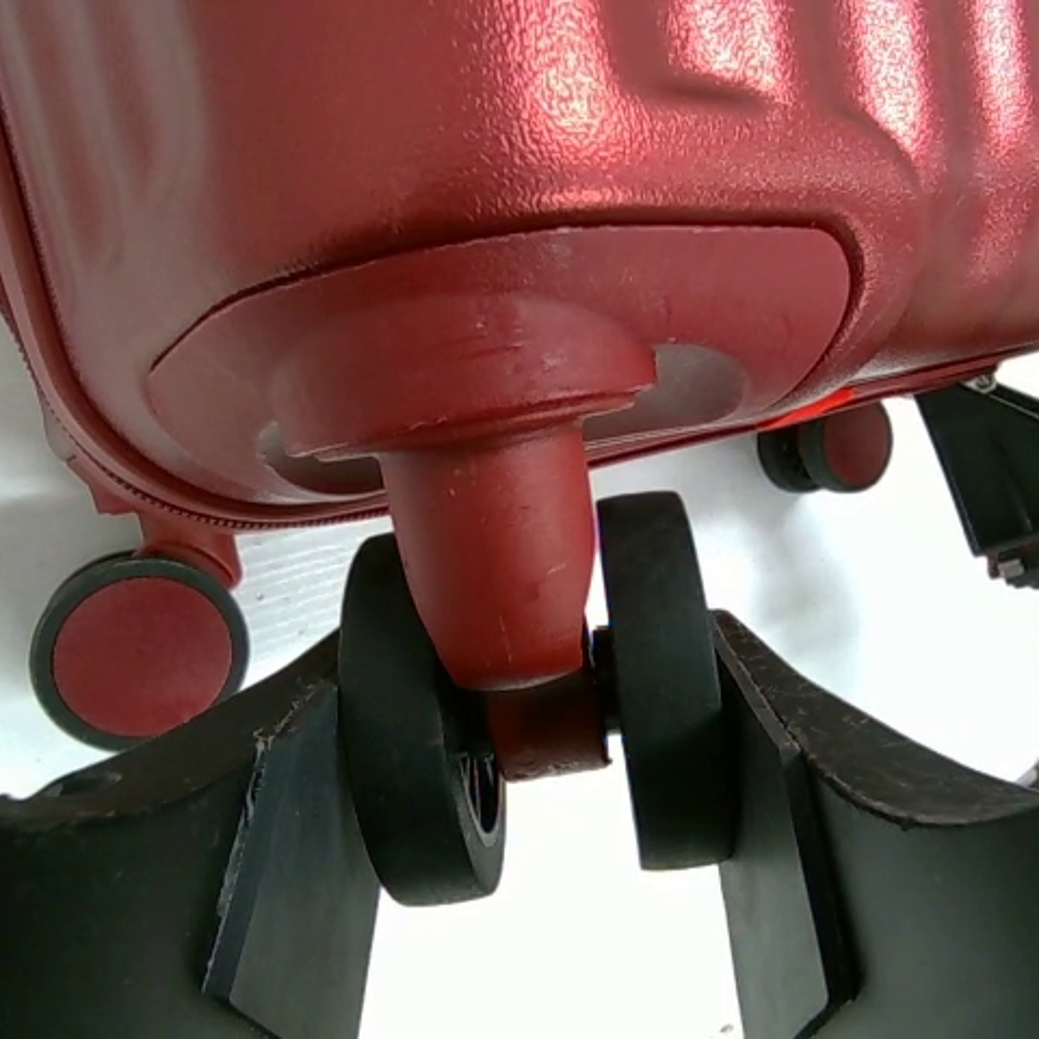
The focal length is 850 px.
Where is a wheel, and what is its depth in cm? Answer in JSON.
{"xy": [421, 767], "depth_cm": 9.8}
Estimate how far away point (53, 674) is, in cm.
22.3
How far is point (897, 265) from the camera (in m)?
0.100
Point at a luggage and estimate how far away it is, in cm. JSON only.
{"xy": [330, 260], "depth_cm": 7.0}
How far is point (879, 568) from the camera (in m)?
0.520
